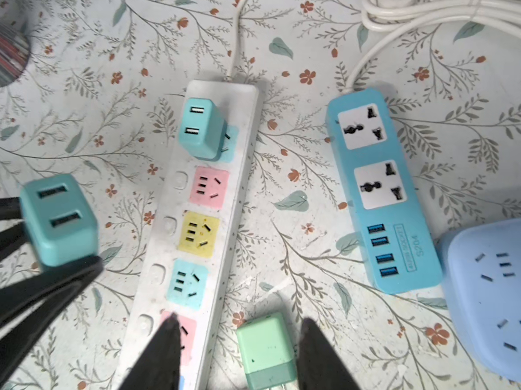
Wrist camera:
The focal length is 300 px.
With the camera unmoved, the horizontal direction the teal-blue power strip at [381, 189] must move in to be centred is left.
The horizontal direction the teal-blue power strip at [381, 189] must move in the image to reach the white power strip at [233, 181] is left.
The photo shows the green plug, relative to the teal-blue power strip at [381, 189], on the left.
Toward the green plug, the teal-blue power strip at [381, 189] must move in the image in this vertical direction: down.
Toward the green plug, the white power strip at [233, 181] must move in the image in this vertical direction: down.
